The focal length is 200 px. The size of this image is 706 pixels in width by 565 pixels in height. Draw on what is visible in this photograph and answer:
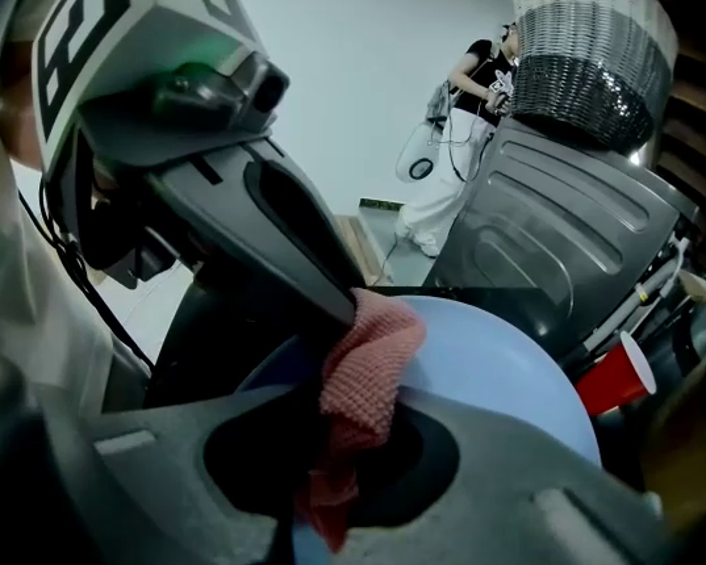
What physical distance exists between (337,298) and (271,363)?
55mm

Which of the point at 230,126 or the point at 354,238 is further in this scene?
the point at 354,238

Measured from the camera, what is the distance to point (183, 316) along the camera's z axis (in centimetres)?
12.2

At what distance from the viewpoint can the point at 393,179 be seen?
165.7 cm

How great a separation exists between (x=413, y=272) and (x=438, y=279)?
51.2 centimetres

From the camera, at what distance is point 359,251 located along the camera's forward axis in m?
1.413

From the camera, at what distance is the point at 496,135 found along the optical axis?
429mm

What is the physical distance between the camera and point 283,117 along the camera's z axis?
1.123m

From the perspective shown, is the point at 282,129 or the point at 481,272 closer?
the point at 481,272

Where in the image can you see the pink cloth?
[367, 367]

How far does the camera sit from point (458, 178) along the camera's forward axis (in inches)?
36.05

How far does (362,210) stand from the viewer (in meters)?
1.809

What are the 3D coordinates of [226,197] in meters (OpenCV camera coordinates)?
(-0.040, -0.027, 0.053)

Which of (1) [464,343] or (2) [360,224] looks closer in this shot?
(1) [464,343]

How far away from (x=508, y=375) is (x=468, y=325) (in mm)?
56

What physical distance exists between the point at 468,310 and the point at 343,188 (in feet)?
5.650

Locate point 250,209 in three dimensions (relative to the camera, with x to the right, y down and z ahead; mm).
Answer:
(-35, -25, 60)

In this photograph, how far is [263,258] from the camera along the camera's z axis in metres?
0.059
